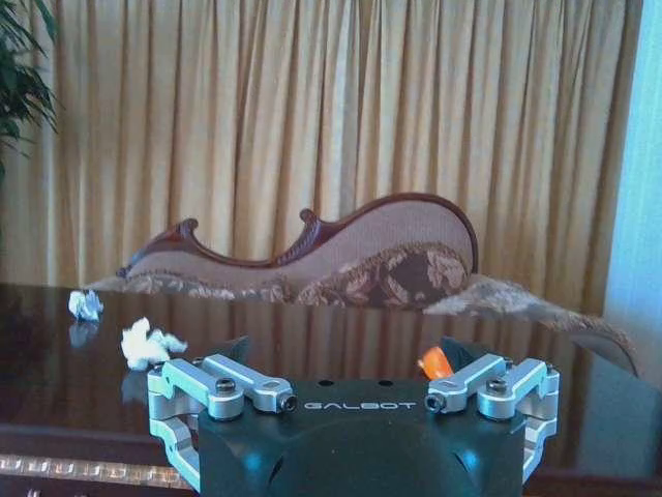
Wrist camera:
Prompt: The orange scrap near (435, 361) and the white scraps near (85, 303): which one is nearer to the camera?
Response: the orange scrap

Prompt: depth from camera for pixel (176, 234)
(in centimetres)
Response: about 193.3 cm

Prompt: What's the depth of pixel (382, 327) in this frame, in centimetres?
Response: about 61.4 cm

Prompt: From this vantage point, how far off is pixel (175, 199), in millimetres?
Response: about 2466 mm

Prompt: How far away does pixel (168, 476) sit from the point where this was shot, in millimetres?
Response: about 316 mm

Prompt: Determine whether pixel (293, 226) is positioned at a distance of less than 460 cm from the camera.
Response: yes

